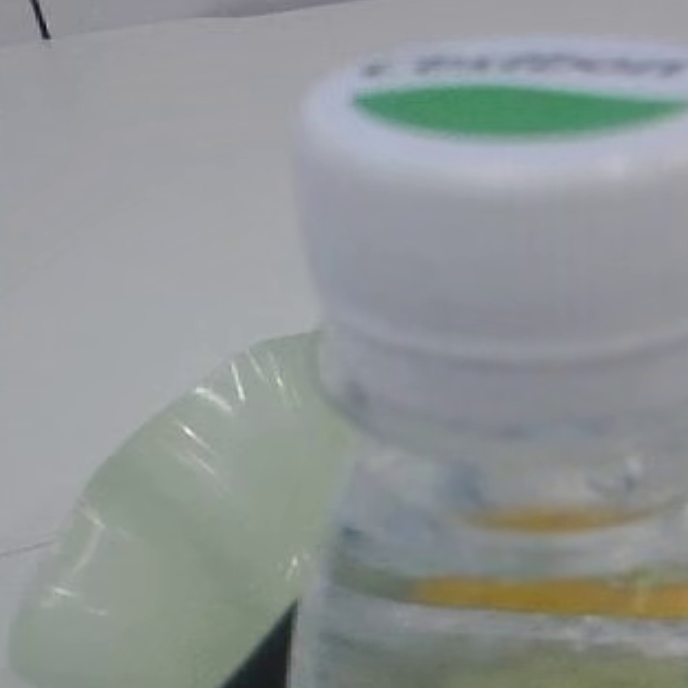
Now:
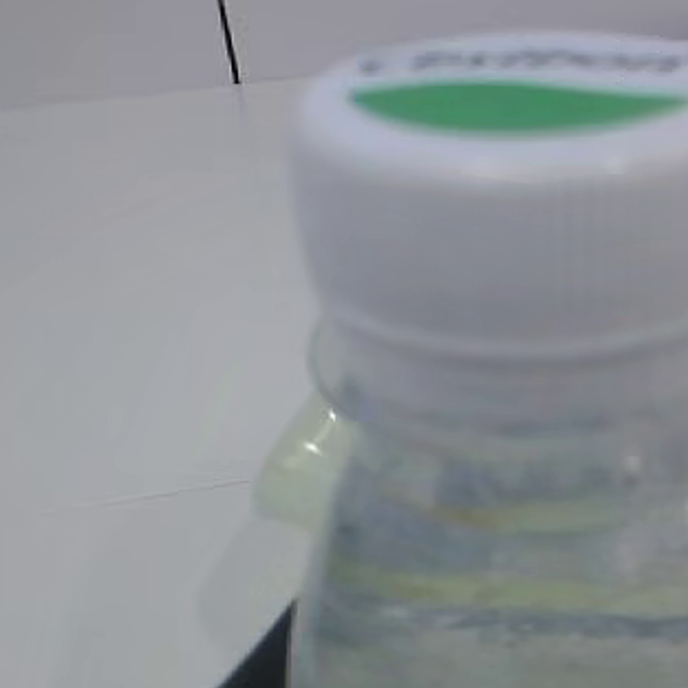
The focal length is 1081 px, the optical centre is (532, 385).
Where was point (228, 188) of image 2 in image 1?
[33, 174]
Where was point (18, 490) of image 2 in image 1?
out of view
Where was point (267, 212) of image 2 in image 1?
[76, 204]
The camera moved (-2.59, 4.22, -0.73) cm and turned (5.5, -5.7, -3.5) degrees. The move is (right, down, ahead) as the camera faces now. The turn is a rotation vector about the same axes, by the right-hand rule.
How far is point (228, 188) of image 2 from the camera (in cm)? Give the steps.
Match in image 1: (33, 174)
Lens distortion: small
Corrected for the turn = (33, 174) rotated by (-5.5, 5.7, 3.5) degrees = (174, 261)
Parallax in y = 261 − 188 = 73 px
Pixels from centre = 261 − 385 = -124 px
Depth = (focal length × move down − pixels from centre × move ahead) / parallax = (1081 × 4.22 − (-124) × (-0.73)) / 73 = (4561.82 − 90.52) / 73 = 4471.3 / 73 = 61.3 cm
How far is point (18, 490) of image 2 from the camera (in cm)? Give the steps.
Match in image 1: out of view, so can't triangulate
Depth by eye ≈ 35.9 cm
